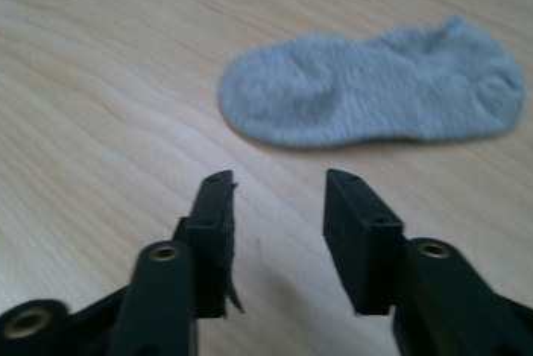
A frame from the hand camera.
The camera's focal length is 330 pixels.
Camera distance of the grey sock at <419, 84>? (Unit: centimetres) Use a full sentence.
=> Along the camera's viewing axis, the grey sock at <419, 84> is 18cm out.
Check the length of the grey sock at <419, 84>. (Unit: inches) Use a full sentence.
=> In the real world, the longest dimension of the grey sock at <419, 84> is about 7in.
